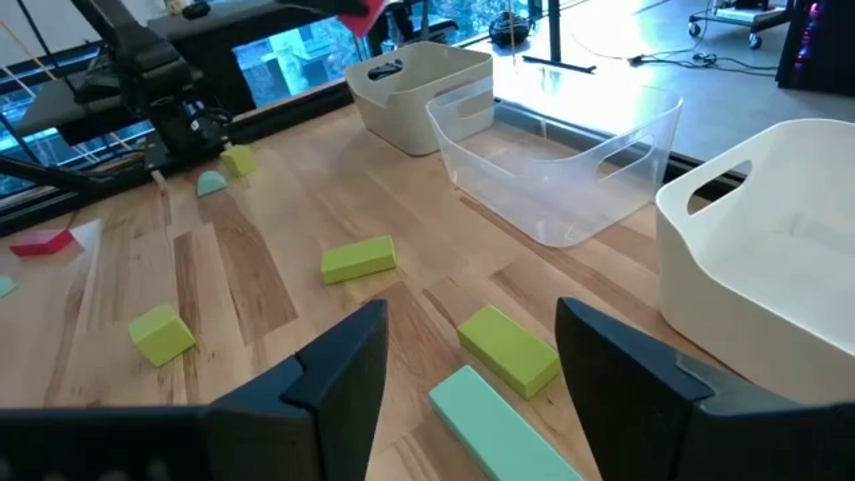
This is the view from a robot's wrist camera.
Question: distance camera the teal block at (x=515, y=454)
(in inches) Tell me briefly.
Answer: About 8.1 in.

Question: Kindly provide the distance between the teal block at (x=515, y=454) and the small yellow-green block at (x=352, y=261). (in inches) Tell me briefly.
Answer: Estimated: 8.0 in.

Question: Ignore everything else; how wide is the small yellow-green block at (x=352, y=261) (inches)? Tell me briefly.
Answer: Maybe 1.2 in.

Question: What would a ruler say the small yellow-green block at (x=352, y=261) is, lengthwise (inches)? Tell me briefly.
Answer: Maybe 2.3 in.

